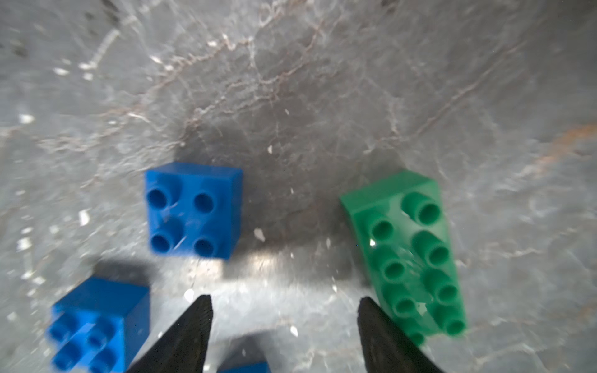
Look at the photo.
Question: Which sideways nudge to the blue brick near 204,197 is the risky one with the long translucent green brick near 395,210 nearby, right or left from the camera's view?
Answer: right

Question: In a top-bottom mirrored copy of this photo, which side shows the long translucent green brick near 395,210, right or left?
Answer: right

